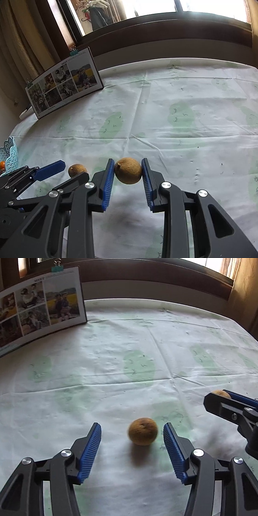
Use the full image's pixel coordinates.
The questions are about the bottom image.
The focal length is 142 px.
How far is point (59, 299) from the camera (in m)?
0.224
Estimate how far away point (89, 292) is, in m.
0.513
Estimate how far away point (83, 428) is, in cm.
13.4
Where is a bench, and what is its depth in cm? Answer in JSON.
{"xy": [109, 354], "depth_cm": 20.9}
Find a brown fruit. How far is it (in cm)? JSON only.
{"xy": [143, 431], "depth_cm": 11.6}
